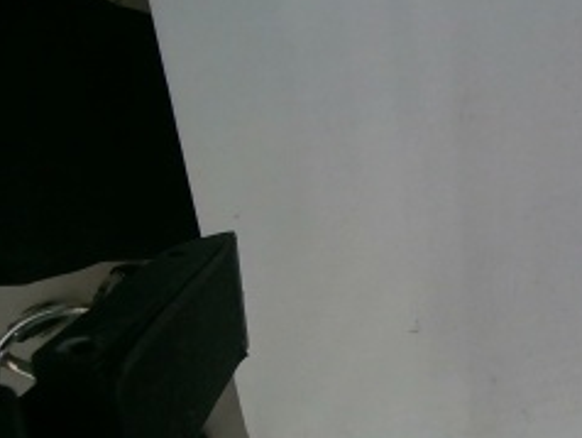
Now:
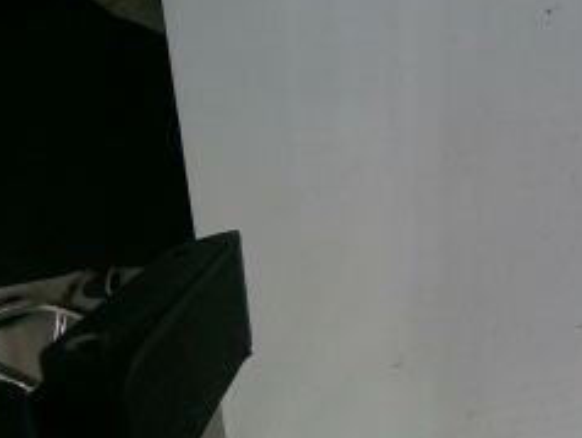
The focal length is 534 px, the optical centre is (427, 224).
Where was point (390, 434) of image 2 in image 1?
[412, 404]
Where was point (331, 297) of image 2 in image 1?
[340, 263]
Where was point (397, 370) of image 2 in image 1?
[414, 337]
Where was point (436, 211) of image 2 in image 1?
[443, 165]
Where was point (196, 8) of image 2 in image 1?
out of view
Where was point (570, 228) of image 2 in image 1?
out of view
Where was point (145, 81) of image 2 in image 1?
[146, 66]
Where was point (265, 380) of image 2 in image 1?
[279, 354]
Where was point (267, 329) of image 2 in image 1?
[277, 300]
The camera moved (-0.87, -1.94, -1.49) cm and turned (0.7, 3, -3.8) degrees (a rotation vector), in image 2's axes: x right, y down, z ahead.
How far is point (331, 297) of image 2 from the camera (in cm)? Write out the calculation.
Same point in image 1: (340, 263)
Lens distortion: small
Corrected for the turn = (340, 263) rotated by (-0.7, -3, 3.8) degrees = (308, 263)
Disparity in y = 263 - 297 = -34 px
Pixels from centre = 263 - 224 = 39 px
Depth = (focal length * move down - pixels from centre * move ahead) / disparity = (534 * (-1.94) - 39 * (-1.49)) / (-34) = (-1035.96 - (-58.11)) / (-34) = -977.85 / (-34) = 28.8 cm
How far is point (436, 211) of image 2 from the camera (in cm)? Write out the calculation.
Same point in image 1: (443, 165)
Lens distortion: small
Corrected for the turn = (443, 165) rotated by (-0.7, -3, 3.8) degrees = (419, 172)
Disparity in y = 172 - 211 = -39 px
Pixels from centre = 172 - 224 = -52 px
Depth = (focal length * move down - pixels from centre * move ahead) / disparity = (534 * (-1.94) - (-52) * (-1.49)) / (-39) = (-1035.96 - 77.48) / (-39) = -1113.44 / (-39) = 28.5 cm
